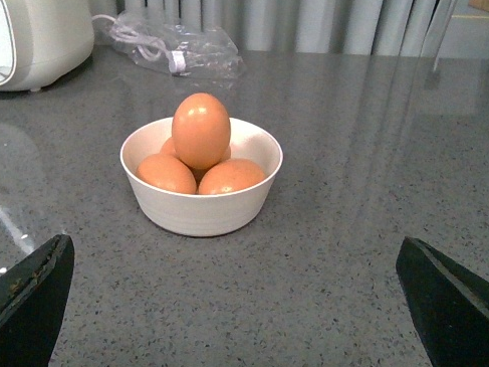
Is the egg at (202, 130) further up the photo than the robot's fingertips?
yes
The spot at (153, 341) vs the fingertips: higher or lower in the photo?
lower
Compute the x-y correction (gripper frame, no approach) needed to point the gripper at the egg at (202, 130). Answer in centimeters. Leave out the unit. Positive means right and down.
(-0.5, 5.3)
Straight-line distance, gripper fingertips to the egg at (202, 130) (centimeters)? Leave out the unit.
18.3
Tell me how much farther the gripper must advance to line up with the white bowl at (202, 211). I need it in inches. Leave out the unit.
5.2
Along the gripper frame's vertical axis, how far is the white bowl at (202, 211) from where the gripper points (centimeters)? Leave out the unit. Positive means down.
9.0
